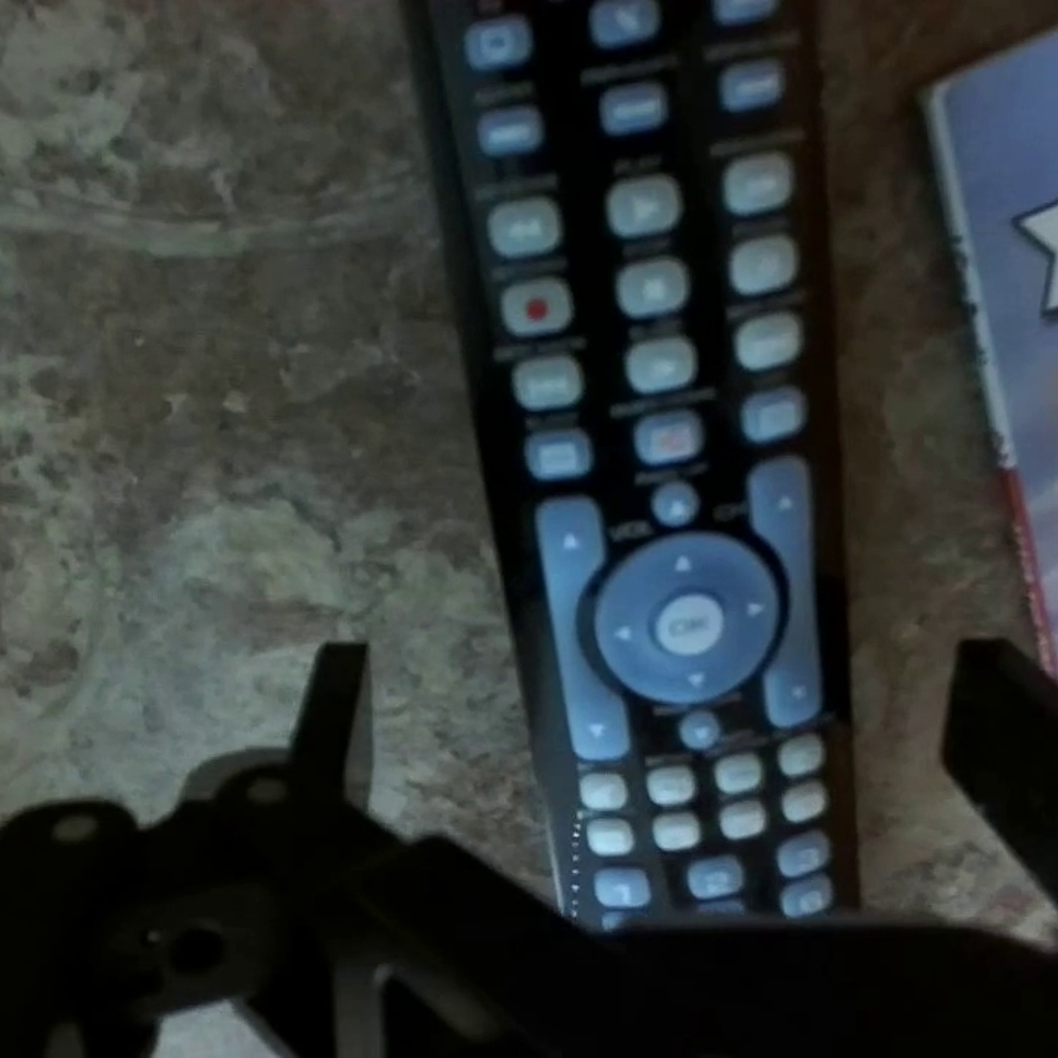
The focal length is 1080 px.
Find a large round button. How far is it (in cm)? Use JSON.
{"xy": [688, 607], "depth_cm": 14.3}
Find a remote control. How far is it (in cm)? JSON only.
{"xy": [623, 119], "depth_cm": 12.0}
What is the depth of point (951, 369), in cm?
16.2
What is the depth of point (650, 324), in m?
0.13
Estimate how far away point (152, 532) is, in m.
0.16
